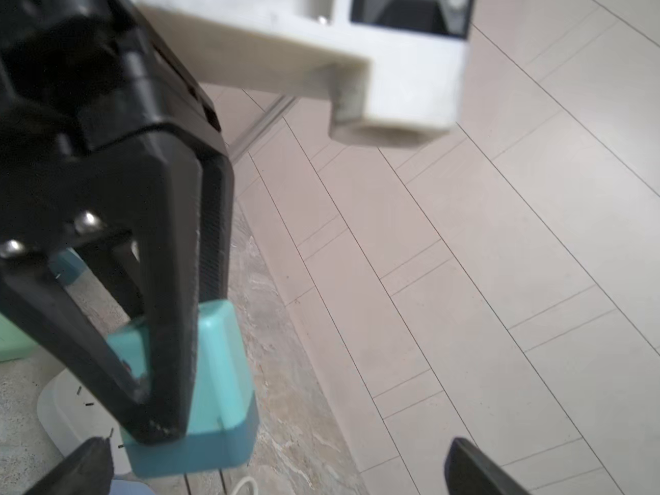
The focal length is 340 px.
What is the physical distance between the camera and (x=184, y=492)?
0.31 m

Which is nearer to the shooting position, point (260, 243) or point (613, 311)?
point (613, 311)

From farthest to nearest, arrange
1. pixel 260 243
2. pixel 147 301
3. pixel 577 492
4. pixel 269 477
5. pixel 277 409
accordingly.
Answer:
pixel 260 243, pixel 577 492, pixel 277 409, pixel 269 477, pixel 147 301

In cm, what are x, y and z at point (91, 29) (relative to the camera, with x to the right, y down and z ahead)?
(-4.3, -3.7, 5.6)

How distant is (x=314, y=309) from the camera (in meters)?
0.74

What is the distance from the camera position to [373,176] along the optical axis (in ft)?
2.46

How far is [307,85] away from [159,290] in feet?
0.24

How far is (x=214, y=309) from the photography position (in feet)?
0.34

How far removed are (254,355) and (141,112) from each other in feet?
1.68

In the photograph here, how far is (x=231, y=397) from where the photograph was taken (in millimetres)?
98

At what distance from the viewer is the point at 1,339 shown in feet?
0.71

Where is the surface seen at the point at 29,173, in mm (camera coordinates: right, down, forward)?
(-65, -15, 65)

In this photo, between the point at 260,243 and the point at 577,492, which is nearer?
the point at 577,492

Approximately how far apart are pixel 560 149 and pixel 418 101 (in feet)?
2.11

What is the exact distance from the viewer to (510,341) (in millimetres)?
609

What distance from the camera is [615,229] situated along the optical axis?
58.6 centimetres

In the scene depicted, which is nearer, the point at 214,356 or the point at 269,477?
the point at 214,356

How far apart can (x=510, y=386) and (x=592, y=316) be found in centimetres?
14.8

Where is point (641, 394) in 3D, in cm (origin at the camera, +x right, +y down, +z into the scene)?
(41.4, 18.8, 54.5)

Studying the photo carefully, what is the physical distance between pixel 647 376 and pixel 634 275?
12.9 cm

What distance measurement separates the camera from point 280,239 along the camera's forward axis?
81.0 centimetres

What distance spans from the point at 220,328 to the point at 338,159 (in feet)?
2.37

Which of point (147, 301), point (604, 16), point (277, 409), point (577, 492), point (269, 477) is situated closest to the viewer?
point (147, 301)
